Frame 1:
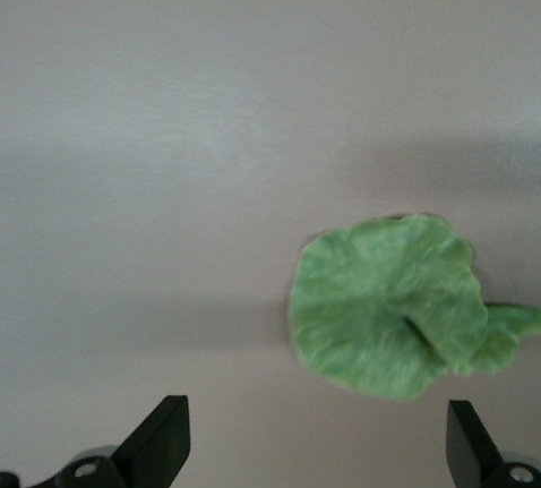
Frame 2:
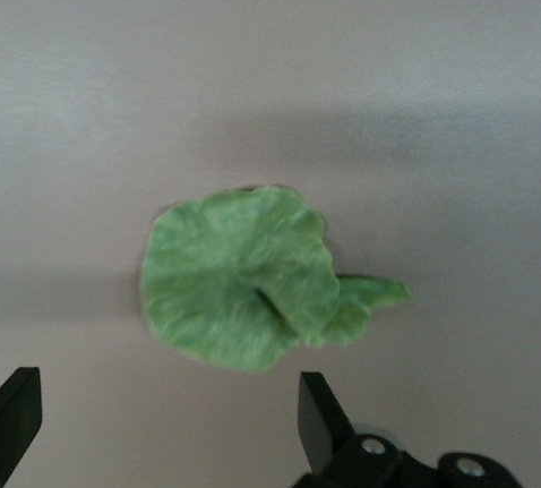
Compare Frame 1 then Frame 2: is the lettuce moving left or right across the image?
Left.

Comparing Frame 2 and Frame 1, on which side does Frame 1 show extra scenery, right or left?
Left.

